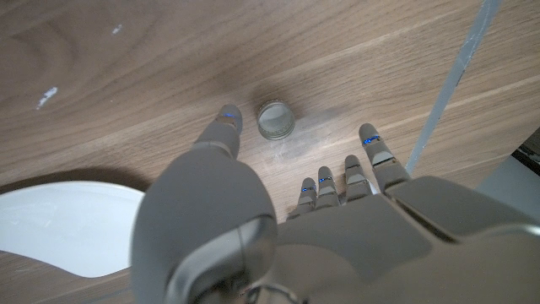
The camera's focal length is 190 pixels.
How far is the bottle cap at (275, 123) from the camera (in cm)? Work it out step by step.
Physical size ≈ 4.0 cm
Edges: (275, 100), (275, 139)
Size in the image = 139 - 100 = 39 px
Distance from the camera = focal length × physical size / size in the image = 190 × 4.0 / 39 = 19.5 cm
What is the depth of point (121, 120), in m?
0.178
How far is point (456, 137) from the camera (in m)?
0.305
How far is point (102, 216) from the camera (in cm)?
24.1
